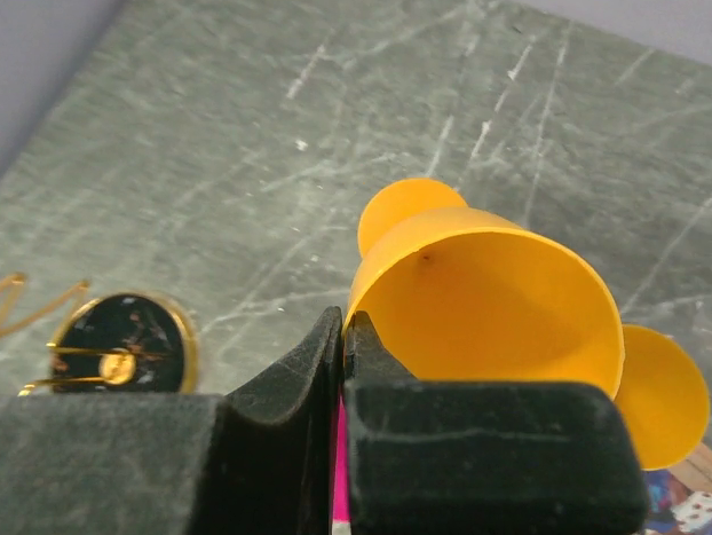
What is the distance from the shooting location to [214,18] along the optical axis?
0.572 m

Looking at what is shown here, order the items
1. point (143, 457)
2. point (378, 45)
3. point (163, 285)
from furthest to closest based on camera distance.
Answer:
point (378, 45) → point (163, 285) → point (143, 457)

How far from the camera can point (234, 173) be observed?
0.517 m

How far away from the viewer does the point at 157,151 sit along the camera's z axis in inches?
21.16

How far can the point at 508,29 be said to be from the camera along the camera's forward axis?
51.3 cm

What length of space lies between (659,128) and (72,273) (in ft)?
2.177

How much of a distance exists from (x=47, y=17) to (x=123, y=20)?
8.4cm

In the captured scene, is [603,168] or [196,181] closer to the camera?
[603,168]

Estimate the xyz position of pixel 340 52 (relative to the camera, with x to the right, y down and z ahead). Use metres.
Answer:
(-0.018, -0.258, 0.535)

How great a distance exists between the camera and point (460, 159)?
484 millimetres

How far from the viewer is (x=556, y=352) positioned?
157mm

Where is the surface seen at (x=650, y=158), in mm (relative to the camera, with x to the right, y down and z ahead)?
(307, -113, 457)

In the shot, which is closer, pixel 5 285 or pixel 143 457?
pixel 143 457

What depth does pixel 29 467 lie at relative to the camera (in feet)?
0.100

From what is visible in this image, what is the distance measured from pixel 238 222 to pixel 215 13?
290mm

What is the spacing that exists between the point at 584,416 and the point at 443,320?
167mm

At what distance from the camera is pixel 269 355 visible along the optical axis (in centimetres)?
46.3

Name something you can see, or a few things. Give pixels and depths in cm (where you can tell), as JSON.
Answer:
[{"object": "orange cup", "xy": [659, 393], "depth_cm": 27.8}, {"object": "wine glass", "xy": [482, 301]}]
